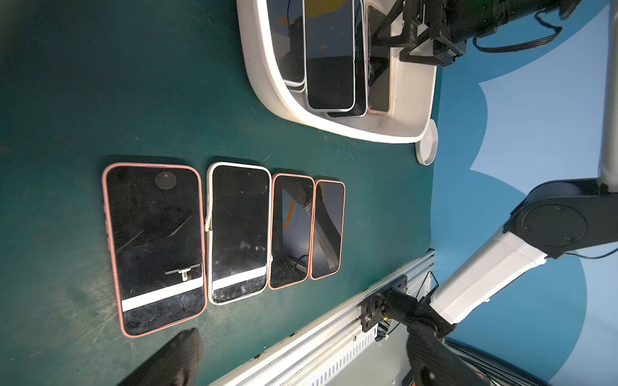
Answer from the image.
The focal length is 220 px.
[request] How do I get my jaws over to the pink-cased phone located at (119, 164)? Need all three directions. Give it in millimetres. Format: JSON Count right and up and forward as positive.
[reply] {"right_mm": -155, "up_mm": 36, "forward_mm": 113}
